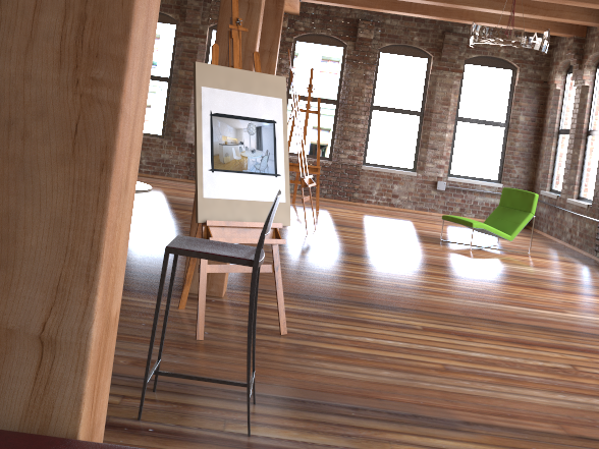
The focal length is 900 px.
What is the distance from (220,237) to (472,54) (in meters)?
10.9

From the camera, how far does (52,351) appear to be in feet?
6.29

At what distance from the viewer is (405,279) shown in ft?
27.2

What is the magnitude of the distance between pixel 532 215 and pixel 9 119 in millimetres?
10253

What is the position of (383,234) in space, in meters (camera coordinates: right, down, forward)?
(1.08, 0.12, 11.61)

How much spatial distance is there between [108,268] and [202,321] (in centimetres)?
324

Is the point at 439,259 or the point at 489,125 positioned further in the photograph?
the point at 489,125

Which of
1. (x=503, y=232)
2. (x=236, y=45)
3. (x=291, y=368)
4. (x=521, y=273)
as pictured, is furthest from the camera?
(x=503, y=232)

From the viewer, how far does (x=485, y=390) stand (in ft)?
16.2

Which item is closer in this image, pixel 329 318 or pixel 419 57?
pixel 329 318

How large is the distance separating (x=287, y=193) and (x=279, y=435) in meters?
2.10

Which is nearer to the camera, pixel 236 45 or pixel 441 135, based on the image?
pixel 236 45

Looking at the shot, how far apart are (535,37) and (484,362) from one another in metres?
4.37

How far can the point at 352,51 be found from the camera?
15.2 metres

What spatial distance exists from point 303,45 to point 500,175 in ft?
13.5

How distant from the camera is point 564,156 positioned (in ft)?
47.5

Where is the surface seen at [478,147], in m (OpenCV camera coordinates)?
(3.11, -1.35, 15.62)

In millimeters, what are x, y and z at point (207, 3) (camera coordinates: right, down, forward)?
(-1576, -3771, 15146)

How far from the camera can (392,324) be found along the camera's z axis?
20.6 ft

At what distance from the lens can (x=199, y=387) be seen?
4.31 metres

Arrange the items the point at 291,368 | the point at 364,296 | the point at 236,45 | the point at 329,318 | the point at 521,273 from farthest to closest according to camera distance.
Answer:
the point at 521,273 → the point at 364,296 → the point at 329,318 → the point at 236,45 → the point at 291,368

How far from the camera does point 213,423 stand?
3.86m

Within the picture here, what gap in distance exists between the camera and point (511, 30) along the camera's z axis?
873cm
